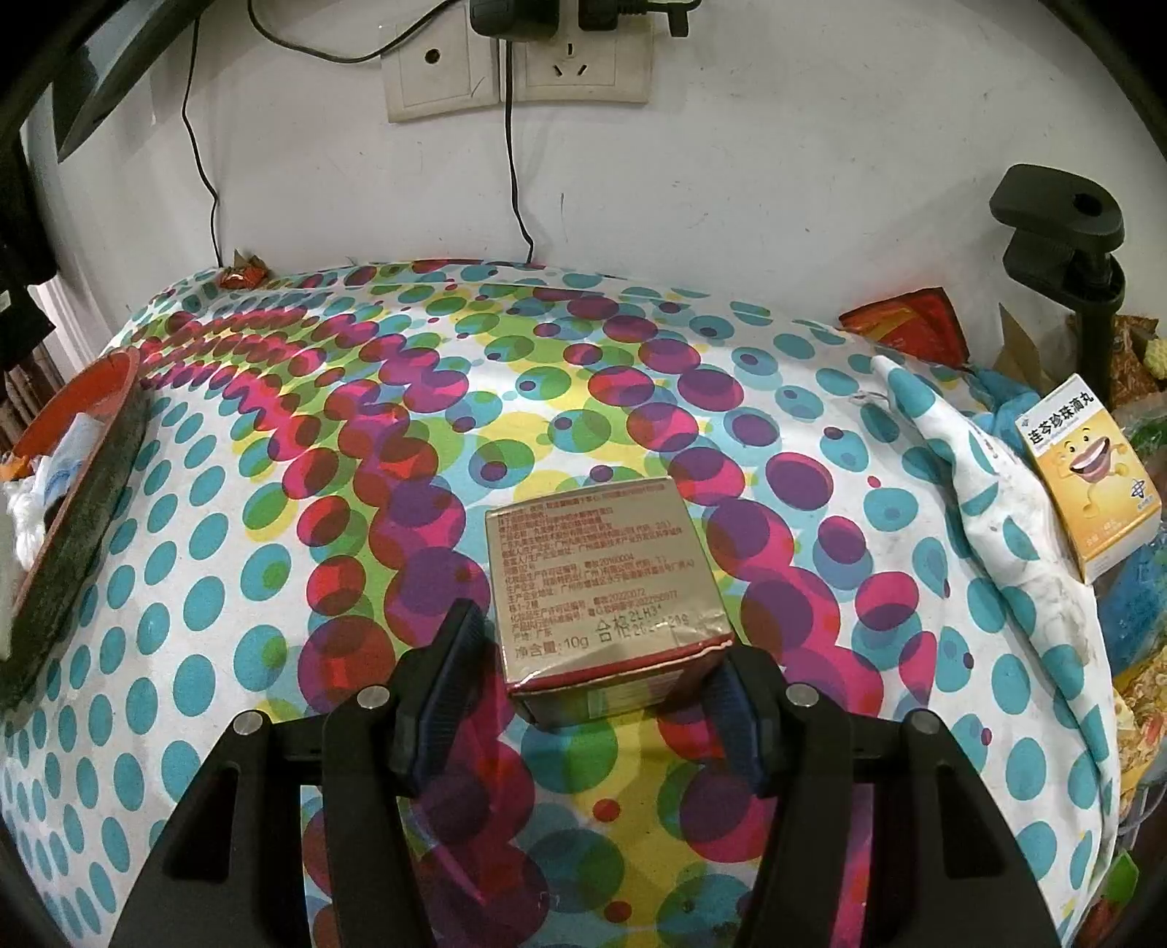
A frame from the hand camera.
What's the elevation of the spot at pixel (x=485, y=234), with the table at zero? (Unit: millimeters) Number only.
22
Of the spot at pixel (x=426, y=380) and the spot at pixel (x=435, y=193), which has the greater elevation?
spot at pixel (x=435, y=193)
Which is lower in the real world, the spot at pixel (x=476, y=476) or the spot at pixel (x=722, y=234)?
spot at pixel (x=476, y=476)
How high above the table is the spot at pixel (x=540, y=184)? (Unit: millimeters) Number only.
58
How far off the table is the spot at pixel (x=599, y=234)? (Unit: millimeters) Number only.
26
